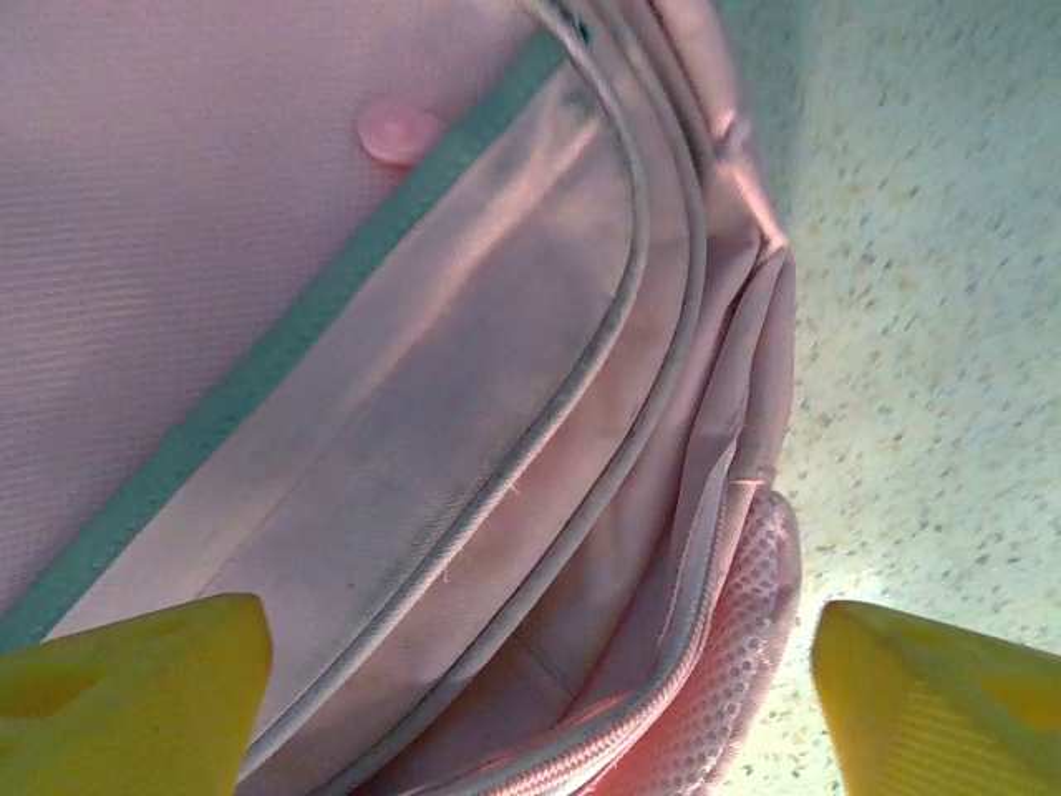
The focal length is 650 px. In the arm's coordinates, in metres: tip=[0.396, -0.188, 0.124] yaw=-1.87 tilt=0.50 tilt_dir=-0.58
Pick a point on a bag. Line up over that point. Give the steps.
Bag: pixel (395, 299)
Going straight down, the gripper lands at: (502, 547)
Offset right in the picture ~ -0.024 m
Offset up in the picture ~ 0.055 m
Picture right, in the arm's axes = (cos(yaw), sin(yaw)) = (cos(-1.87), sin(-1.87)) = (-0.295, -0.956)
Picture up, in the arm's axes = (-sin(yaw), cos(yaw)) = (0.956, -0.295)
Move = offset right * picture right + offset up * picture up = -0.024 * (-0.295, -0.956) + 0.055 * (0.956, -0.295) = (0.060, 0.007) m
New position = tip + move = (0.396, -0.188) + (0.060, 0.007) = (0.456, -0.181) m
Length of the move = sqrt(0.060**2 + 0.007**2) = 0.060 m
Lined up already (within 0.02 m)? 0.060 >= 0.02, so no
